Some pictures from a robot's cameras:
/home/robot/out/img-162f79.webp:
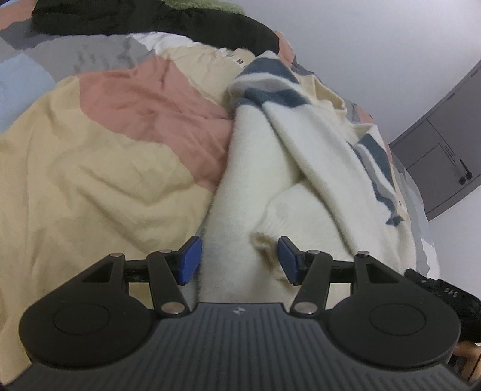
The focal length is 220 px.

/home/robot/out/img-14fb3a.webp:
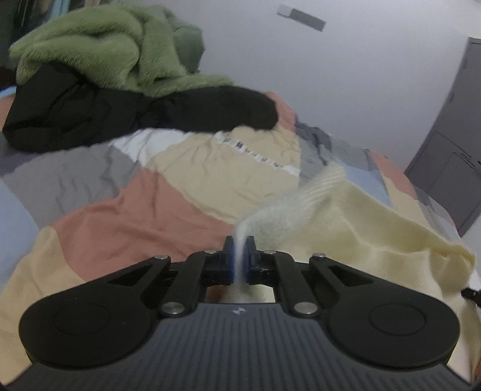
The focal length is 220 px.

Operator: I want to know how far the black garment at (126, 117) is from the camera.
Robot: Estimated at 0.350 m.
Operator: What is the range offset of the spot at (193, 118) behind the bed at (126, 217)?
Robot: About 0.213 m.
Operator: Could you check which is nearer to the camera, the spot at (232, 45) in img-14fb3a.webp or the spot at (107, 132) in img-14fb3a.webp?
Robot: Closer: the spot at (107, 132) in img-14fb3a.webp
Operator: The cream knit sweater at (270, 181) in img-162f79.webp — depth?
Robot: Maybe 0.242 m.
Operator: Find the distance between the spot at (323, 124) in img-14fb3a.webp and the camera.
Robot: 1.644 m.
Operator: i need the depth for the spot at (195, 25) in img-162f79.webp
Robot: 0.409 m from the camera.
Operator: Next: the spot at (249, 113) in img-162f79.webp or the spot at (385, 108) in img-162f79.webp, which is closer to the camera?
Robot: That would be the spot at (249, 113) in img-162f79.webp.
